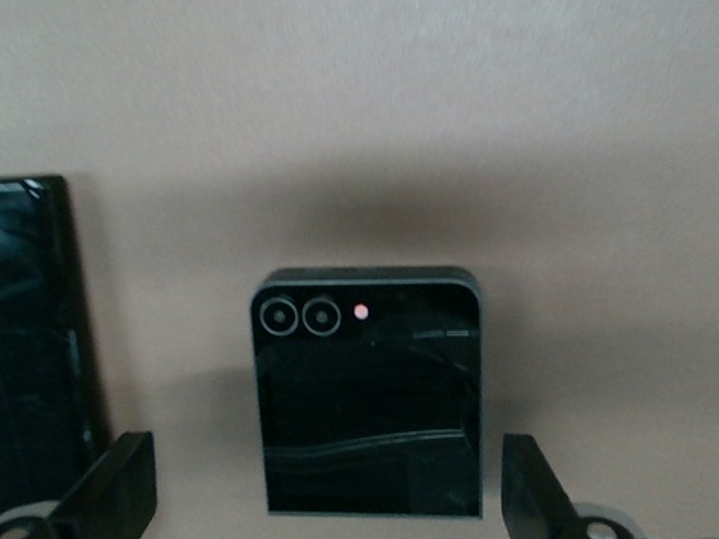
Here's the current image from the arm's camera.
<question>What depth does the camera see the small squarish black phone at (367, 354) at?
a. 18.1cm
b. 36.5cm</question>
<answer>a</answer>
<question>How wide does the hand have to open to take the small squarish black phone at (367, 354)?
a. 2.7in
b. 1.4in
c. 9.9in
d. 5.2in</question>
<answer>a</answer>
